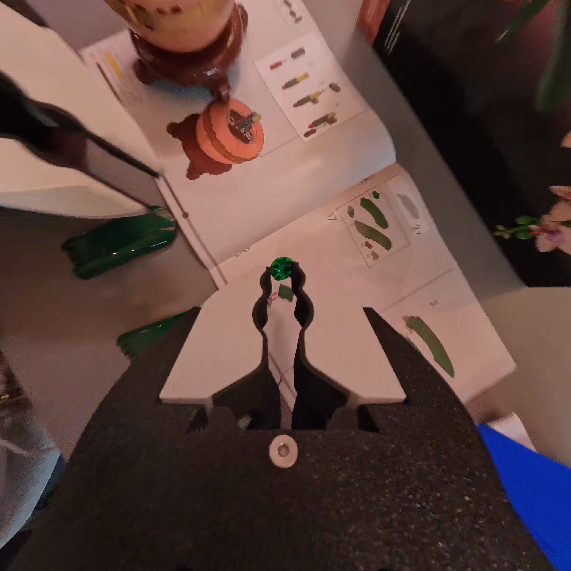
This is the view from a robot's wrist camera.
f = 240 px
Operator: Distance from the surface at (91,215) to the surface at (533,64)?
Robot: about 226 mm
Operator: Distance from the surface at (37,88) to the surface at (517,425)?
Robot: about 336 mm
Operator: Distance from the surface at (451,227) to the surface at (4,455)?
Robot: about 378 mm
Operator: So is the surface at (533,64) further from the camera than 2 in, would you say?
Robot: yes
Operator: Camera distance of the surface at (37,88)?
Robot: about 85 mm
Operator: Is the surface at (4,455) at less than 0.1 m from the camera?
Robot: no
